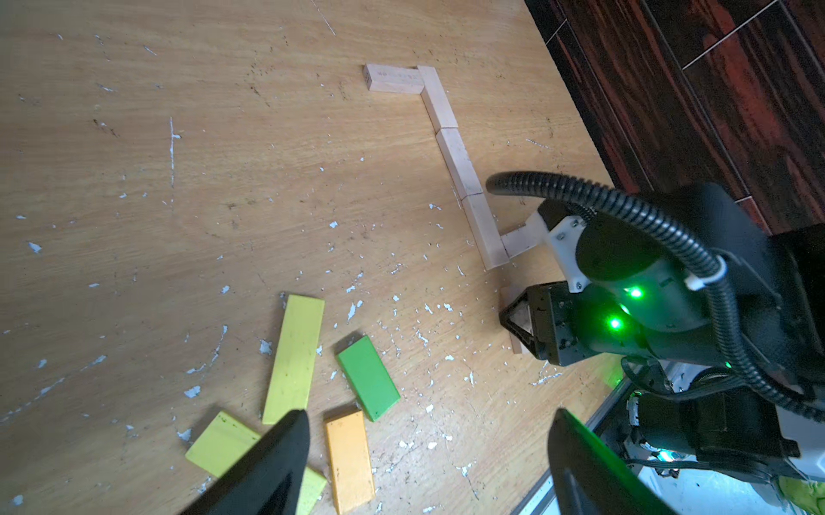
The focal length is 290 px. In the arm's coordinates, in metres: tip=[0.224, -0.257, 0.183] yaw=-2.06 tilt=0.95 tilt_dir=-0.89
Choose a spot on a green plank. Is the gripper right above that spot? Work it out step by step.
Green plank: at (368, 380)
Going straight down, the gripper lands at: (321, 400)
Gap right in the image ≈ 0.033 m
Gap up in the image ≈ 0.014 m
Image right, in the arm's axes = (cos(yaw), sin(yaw)) = (cos(-2.06), sin(-2.06)) = (-0.470, -0.883)
Image up, in the arm's axes = (-sin(yaw), cos(yaw)) = (0.883, -0.470)
Move = gap right · image right + gap up · image up = 0.033 · (-0.470, -0.883) + 0.014 · (0.883, -0.470) = (-0.003, -0.036) m
Goal = tip + move = (0.224, -0.257) + (-0.003, -0.036) = (0.221, -0.293) m
Length of the move = √((-0.003)² + (-0.036)²) = 0.036 m
Lined up (within 0.02 m)? 0.036 ≥ 0.02, so no
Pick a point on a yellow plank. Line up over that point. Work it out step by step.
Yellow plank: at (294, 356)
Going straight down, the gripper lands at: (321, 400)
Gap right in the image ≈ -0.027 m
Gap up in the image ≈ 0.030 m
Image right, in the arm's axes = (cos(yaw), sin(yaw)) = (cos(-2.06), sin(-2.06)) = (-0.470, -0.883)
Image up, in the arm's axes = (-sin(yaw), cos(yaw)) = (0.883, -0.470)
Move = gap right · image right + gap up · image up = -0.027 · (-0.470, -0.883) + 0.030 · (0.883, -0.470) = (0.039, 0.010) m
Goal = tip + move = (0.224, -0.257) + (0.039, 0.010) = (0.263, -0.247) m
Length of the move = √(0.039² + 0.010²) = 0.040 m
Already lined up (within 0.02 m)? 0.040 ≥ 0.02, so no
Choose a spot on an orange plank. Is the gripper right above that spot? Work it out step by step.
Orange plank: at (350, 461)
Going straight down, the gripper lands at: (321, 400)
Gap right in the image ≈ 0.023 m
Gap up in the image ≈ -0.040 m
Image right, in the arm's axes = (cos(yaw), sin(yaw)) = (cos(-2.06), sin(-2.06)) = (-0.470, -0.883)
Image up, in the arm's axes = (-sin(yaw), cos(yaw)) = (0.883, -0.470)
Move = gap right · image right + gap up · image up = 0.023 · (-0.470, -0.883) + (-0.040) · (0.883, -0.470) = (-0.046, -0.002) m
Goal = tip + move = (0.224, -0.257) + (-0.046, -0.002) = (0.178, -0.259) m
Length of the move = √((-0.046)² + (-0.002)²) = 0.046 m
Lined up (within 0.02 m)? 0.046 ≥ 0.02, so no
